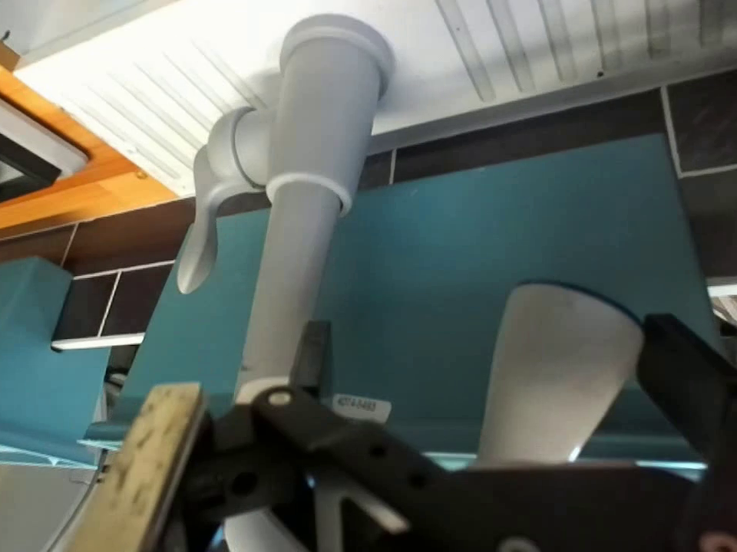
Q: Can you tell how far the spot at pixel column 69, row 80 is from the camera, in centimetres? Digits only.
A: 31.3
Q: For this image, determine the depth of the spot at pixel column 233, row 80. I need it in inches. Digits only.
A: 11.7
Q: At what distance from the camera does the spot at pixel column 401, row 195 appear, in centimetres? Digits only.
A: 25.7
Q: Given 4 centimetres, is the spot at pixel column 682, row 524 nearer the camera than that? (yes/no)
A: no
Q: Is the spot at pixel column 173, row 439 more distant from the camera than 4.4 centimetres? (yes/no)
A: yes
